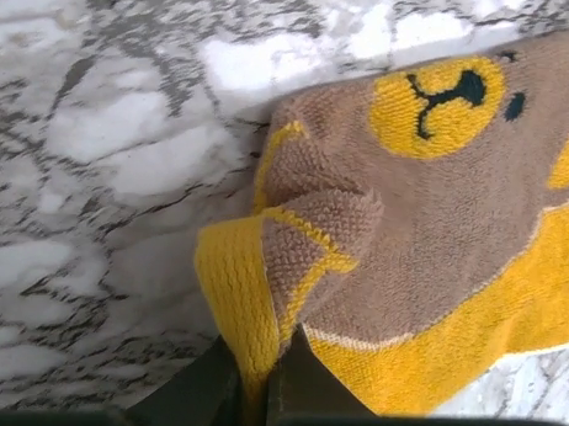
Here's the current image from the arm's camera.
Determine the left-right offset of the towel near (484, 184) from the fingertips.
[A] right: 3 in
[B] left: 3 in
[A]

